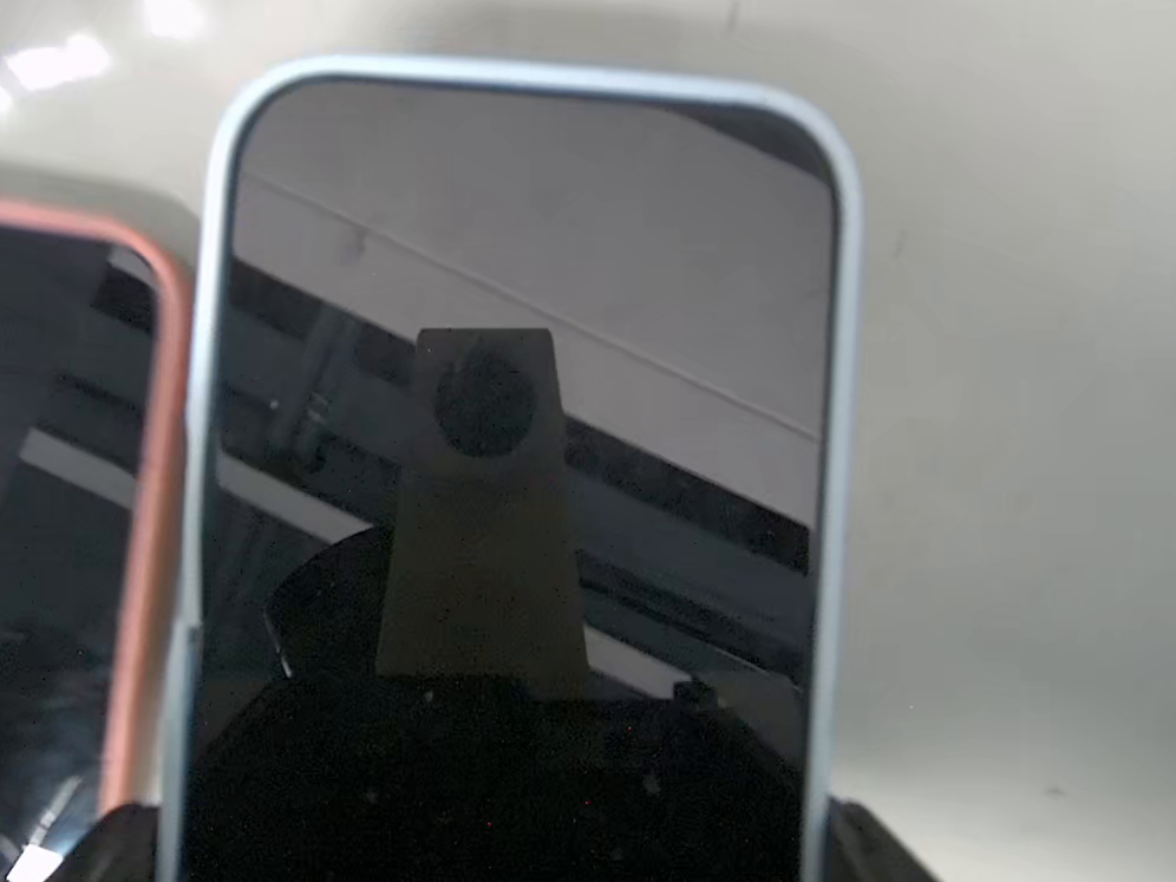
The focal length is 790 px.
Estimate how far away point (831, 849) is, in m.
0.09
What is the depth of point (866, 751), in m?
0.12
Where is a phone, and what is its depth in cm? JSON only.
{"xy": [580, 719], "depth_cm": 8.3}
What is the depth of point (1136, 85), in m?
0.12
